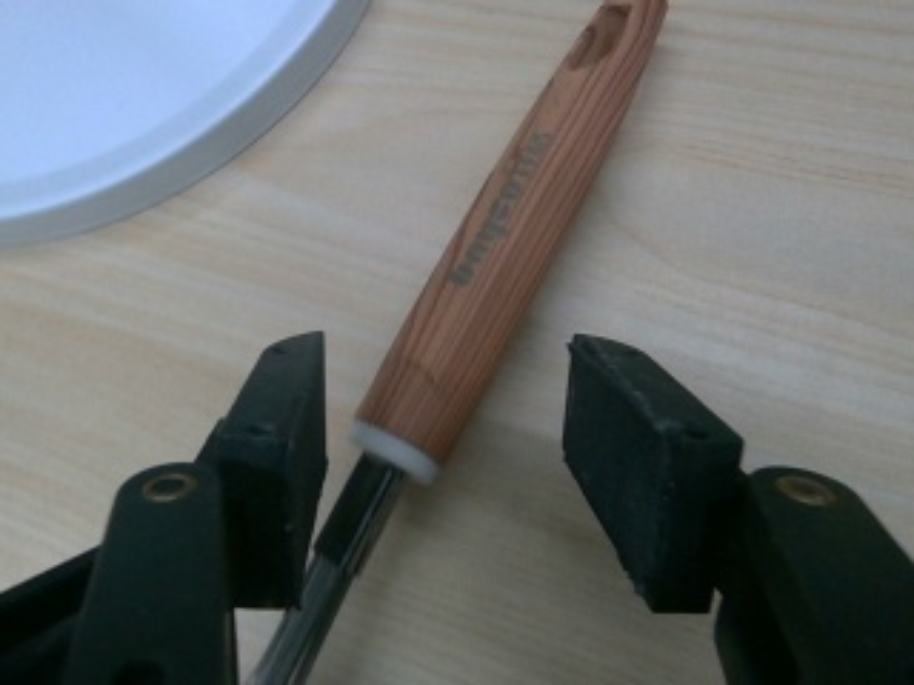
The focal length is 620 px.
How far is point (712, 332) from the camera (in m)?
0.127
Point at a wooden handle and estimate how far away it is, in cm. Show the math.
Pixel: (441, 358)
Endpoints: (479, 194), (560, 238)
Apparent span = sqrt((560 - 479)^2 + (238 - 194)^2) = 92 px
Physical span ≈ 1.8 cm
Distance = focal length * physical span / apparent span = 620 * 1.8 / 92 = 12.1 cm
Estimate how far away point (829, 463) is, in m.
0.116
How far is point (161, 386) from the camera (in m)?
0.148
